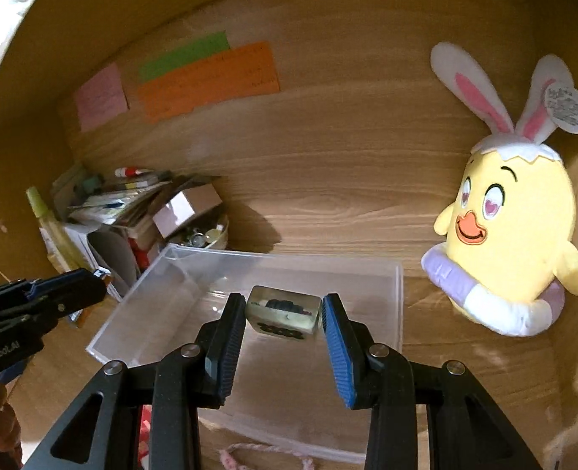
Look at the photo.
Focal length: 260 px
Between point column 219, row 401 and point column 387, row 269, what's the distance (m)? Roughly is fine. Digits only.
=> 0.19
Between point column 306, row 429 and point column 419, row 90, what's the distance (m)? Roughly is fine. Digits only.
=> 0.34
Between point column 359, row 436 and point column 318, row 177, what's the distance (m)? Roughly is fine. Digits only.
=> 0.28
